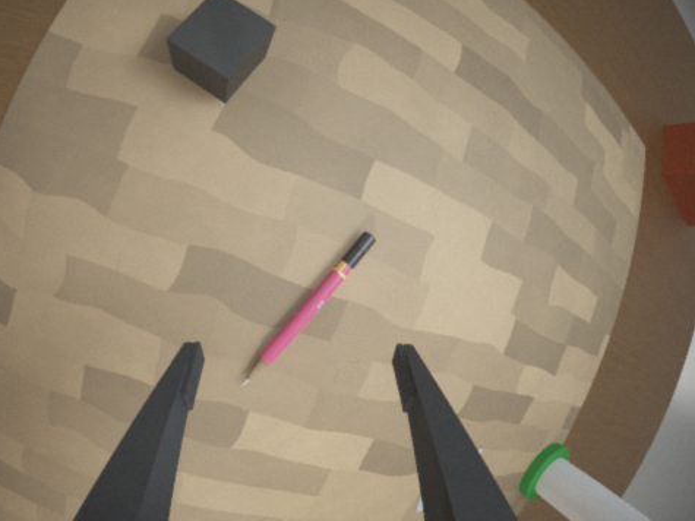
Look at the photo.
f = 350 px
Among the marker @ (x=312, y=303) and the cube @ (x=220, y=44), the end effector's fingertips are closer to the marker.
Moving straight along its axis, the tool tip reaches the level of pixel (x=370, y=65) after 8 in.
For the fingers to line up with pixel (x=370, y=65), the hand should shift 2 in to the right.
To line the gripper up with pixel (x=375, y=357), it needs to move 2 in to the right.
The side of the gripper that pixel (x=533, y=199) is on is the right.
